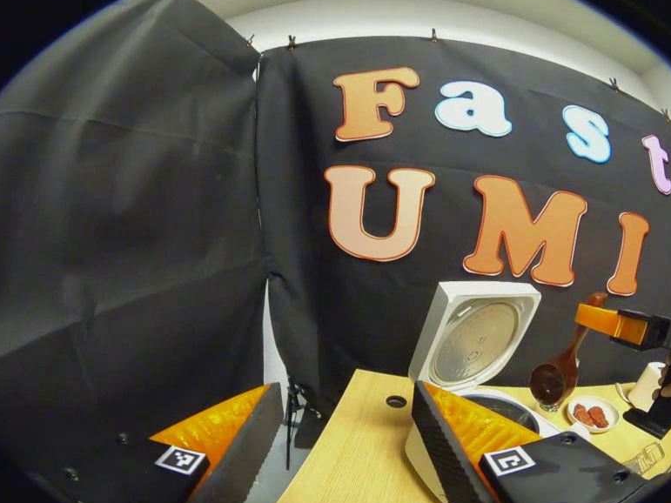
Can you tell how far the white rice cooker seen at (419, 458) is from the camera?
Options: 18.6 cm | 109.5 cm | 60.6 cm | 33.5 cm
33.5 cm
How long would a straight line from the surface at (398, 448) to the white rice cooker seen at (419, 458) be?
Options: 2.3 cm | 1.1 cm | 5.0 cm | 10.9 cm
10.9 cm
Range to the surface at (345, 373)?
Options: 51.6 cm | 95.0 cm
95.0 cm
The surface at (201, 331) or the surface at (504, 306), farther from camera?
Options: the surface at (504, 306) | the surface at (201, 331)
the surface at (201, 331)
Tell me which of the surface at (431, 117) and the surface at (398, 448) is more distant from the lens.
Options: the surface at (431, 117) | the surface at (398, 448)
the surface at (431, 117)
Is the surface at (537, 211) more than 20 cm from where the picture was taken?
Options: No | Yes
Yes
